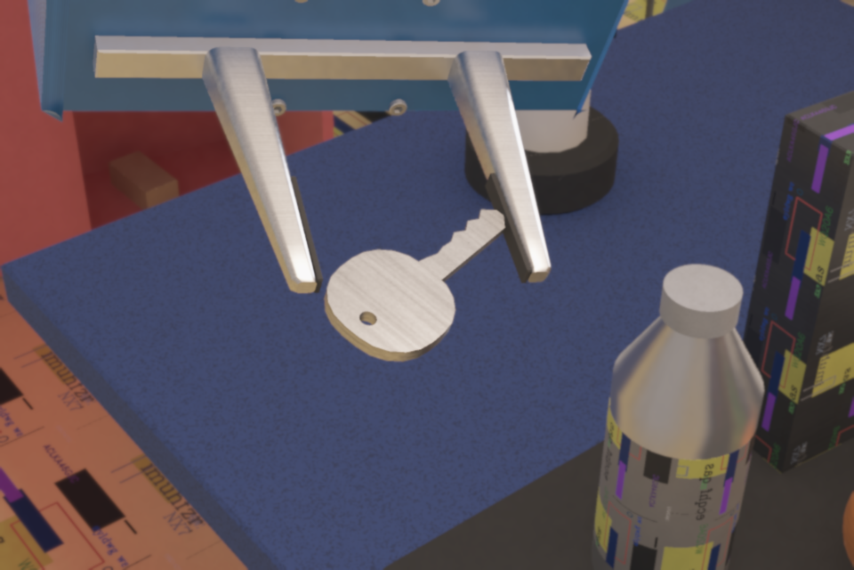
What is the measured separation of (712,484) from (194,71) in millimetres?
301

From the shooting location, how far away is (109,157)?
7.082ft

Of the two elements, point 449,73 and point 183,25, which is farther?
point 449,73

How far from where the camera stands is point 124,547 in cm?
156.2

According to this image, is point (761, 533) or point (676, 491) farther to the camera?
point (761, 533)

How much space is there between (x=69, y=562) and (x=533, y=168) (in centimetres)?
92.9

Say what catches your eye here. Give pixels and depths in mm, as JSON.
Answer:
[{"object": "key", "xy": [404, 294], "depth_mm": 312}]

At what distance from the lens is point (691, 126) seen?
93.5cm

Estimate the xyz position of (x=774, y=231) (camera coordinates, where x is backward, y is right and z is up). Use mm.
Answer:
(-619, 154, 24)

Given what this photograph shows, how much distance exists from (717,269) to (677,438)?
0.222 feet

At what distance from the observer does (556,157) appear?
0.835 meters

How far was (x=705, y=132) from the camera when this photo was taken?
92.9cm

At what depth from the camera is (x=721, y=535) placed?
1.910 ft

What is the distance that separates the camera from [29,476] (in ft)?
5.408

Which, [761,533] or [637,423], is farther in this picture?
[761,533]

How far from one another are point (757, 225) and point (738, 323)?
0.326 ft

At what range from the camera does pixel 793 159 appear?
0.594 meters

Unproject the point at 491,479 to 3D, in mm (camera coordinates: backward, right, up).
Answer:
(-666, 31, -93)
